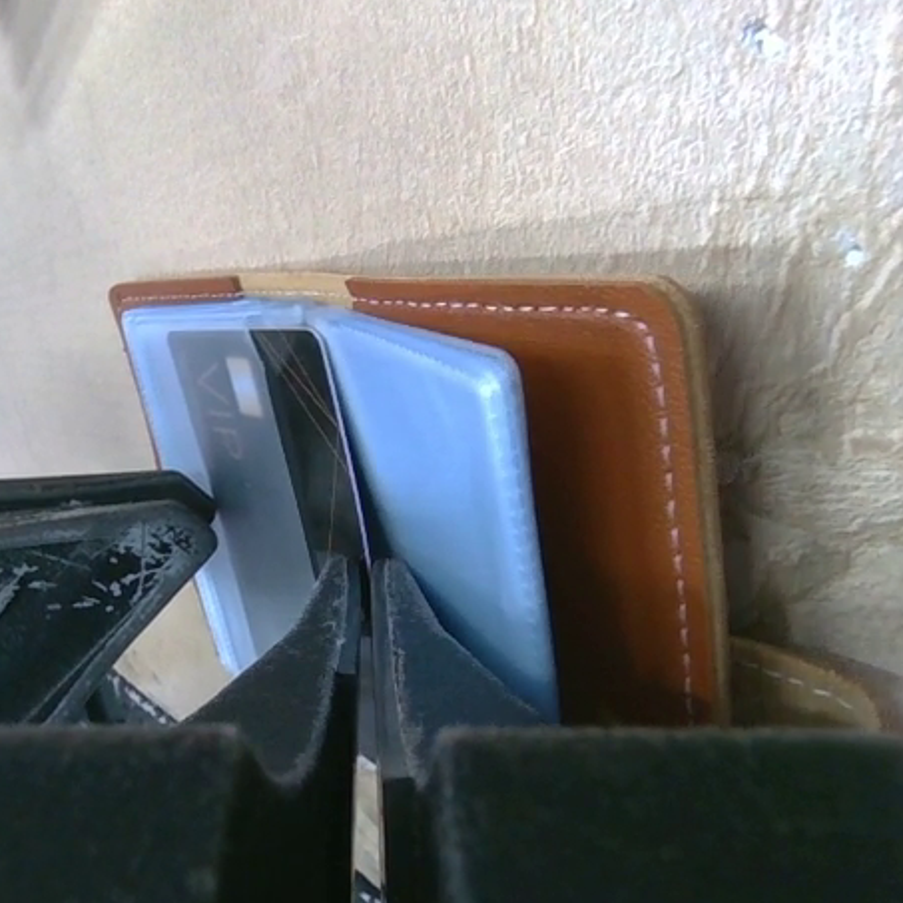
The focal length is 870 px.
<question>Figure out whether the brown card holder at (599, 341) lies left or right of the hand.</question>
<answer>right</answer>
<question>How far does the brown card holder lie from the point of view of this shot in cm?</question>
<answer>9.0 centimetres</answer>
